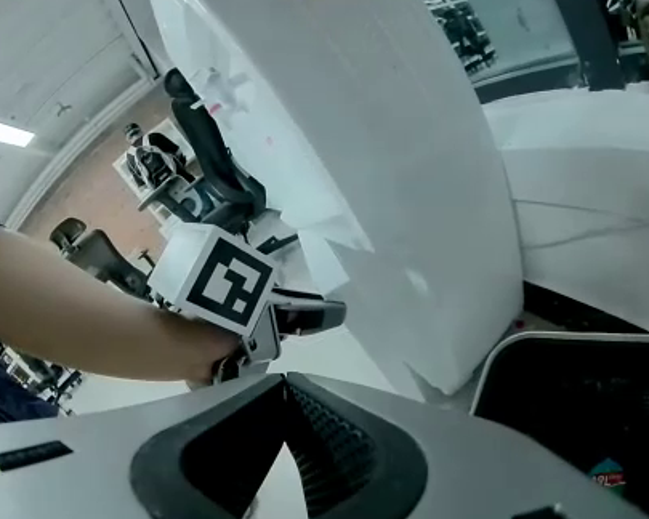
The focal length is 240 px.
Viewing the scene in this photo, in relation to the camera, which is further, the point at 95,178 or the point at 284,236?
the point at 95,178

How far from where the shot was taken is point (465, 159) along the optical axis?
0.989 ft

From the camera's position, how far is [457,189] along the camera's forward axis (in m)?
0.31

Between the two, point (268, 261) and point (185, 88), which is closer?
point (268, 261)

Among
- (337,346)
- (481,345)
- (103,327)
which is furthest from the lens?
(337,346)

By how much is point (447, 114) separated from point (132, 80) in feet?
13.54

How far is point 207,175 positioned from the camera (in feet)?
3.47

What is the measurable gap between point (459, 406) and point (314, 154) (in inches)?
21.05

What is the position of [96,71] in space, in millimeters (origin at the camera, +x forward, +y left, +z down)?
(1679, 2654, -2321)

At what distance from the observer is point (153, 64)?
222.1 centimetres

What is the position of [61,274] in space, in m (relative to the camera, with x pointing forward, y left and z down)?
(0.122, 0.200, 0.013)

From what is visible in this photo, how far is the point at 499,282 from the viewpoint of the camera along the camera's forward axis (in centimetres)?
40.8

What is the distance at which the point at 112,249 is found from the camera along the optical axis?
4.701 feet

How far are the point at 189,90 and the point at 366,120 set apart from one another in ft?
4.11

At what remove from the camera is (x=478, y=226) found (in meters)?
0.34

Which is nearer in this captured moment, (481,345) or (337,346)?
(481,345)

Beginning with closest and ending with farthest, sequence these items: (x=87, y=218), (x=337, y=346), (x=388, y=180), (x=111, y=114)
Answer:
(x=388, y=180)
(x=337, y=346)
(x=111, y=114)
(x=87, y=218)

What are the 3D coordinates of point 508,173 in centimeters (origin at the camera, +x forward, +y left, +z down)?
(34.9, -30.9, -13.8)

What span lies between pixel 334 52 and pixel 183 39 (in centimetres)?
20.2

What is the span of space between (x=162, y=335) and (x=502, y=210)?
1.611ft

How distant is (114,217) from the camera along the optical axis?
9.166 feet

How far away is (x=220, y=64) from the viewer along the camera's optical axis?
0.22 metres

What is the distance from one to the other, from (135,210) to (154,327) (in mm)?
3878
